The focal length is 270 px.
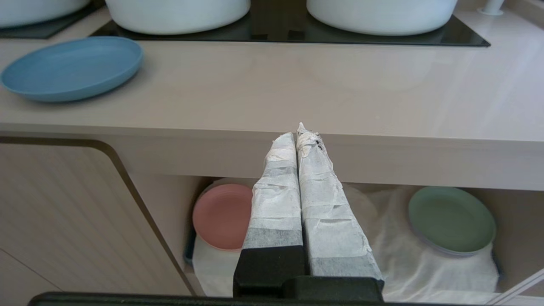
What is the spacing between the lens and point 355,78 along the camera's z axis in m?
0.433

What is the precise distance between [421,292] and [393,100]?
55.3 centimetres

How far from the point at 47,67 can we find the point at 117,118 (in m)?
0.223

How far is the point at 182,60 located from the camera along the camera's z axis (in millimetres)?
478

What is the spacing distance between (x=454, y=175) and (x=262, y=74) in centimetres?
32.3

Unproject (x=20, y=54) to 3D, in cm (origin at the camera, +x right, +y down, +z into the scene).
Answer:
(-46.4, -18.5, 49.9)

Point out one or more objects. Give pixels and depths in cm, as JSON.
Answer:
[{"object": "round green plate", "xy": [451, 219], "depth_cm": 72.5}, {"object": "round pink plate", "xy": [221, 214], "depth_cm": 74.9}, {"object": "long beige worktop", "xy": [382, 161], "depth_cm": 37.1}]

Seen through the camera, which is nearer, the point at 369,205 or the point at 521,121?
the point at 521,121

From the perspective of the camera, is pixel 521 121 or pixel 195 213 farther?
pixel 195 213

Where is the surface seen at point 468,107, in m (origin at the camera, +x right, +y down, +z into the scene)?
(0.270, -0.065, 0.376)

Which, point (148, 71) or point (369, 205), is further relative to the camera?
point (369, 205)

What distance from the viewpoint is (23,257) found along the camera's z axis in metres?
0.659

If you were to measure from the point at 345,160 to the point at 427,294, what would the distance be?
54.5 cm

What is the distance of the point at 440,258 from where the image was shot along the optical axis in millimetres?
663

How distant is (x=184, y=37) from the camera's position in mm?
554

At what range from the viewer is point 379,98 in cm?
39.1

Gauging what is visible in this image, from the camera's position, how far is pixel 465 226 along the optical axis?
70.7 centimetres

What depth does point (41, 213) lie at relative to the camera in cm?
50.3
